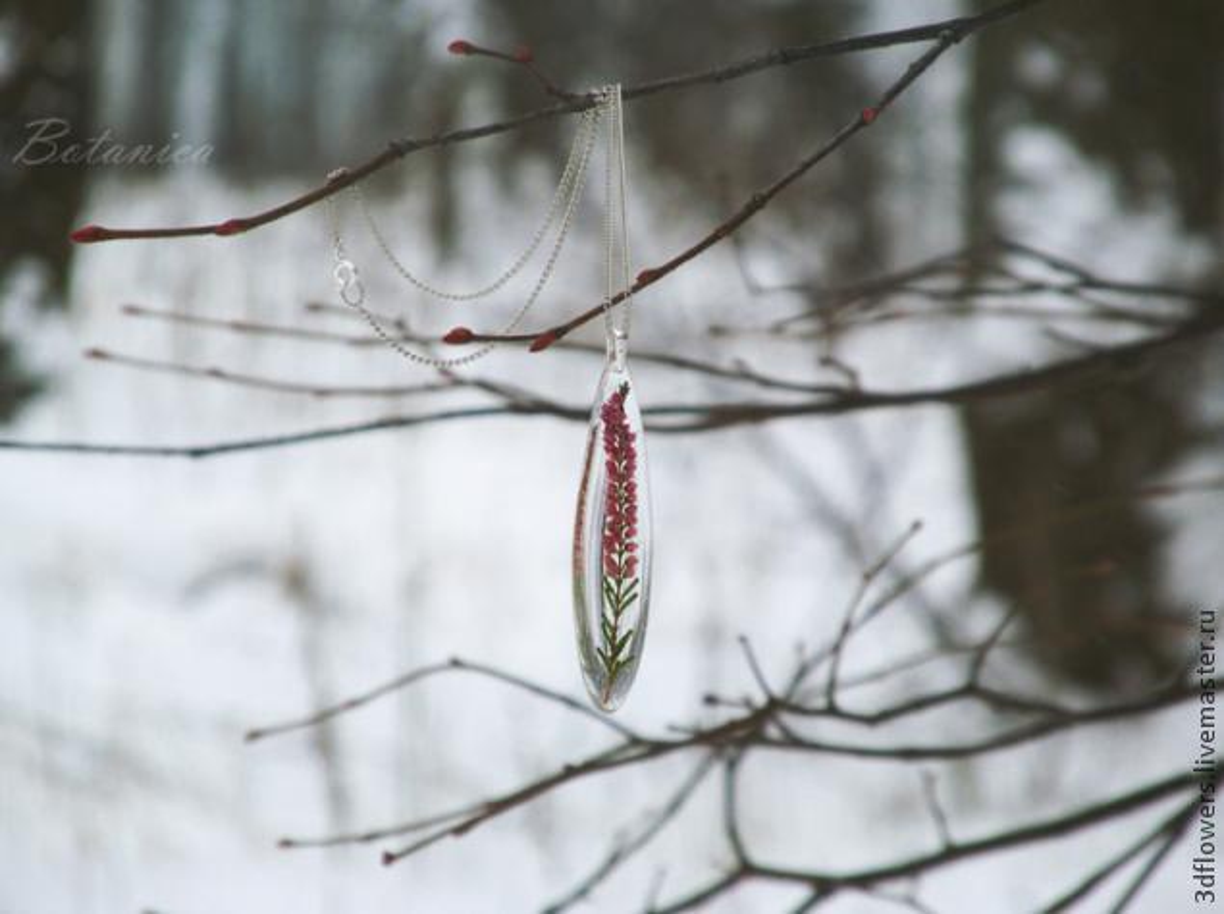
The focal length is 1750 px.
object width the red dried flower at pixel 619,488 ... 0.2 inches
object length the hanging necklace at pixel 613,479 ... 4.7 inches
